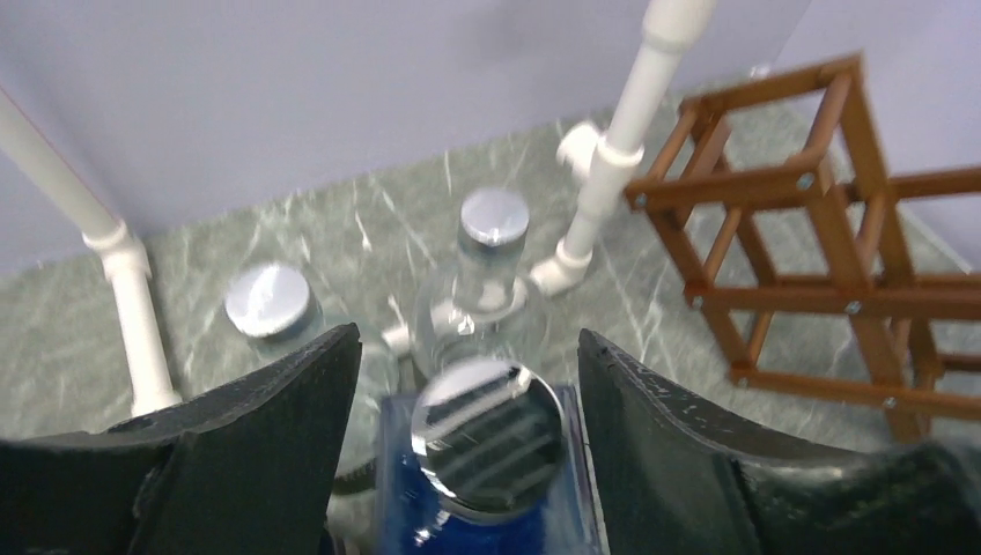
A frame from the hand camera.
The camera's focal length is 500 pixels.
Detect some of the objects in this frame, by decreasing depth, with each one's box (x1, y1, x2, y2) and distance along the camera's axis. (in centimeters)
1. white plastic pipe: [382, 325, 411, 357]; 43.7 cm
2. white plastic pipe: [0, 88, 180, 416]; 43.6 cm
3. white plastic pipe: [556, 121, 600, 185]; 37.6 cm
4. brown wooden rack: [625, 56, 981, 442]; 36.7 cm
5. white plastic pipe: [531, 0, 716, 296]; 35.3 cm
6. clear glass bottle: [410, 187, 547, 383]; 28.7 cm
7. clear glass bottle: [224, 262, 401, 543]; 19.5 cm

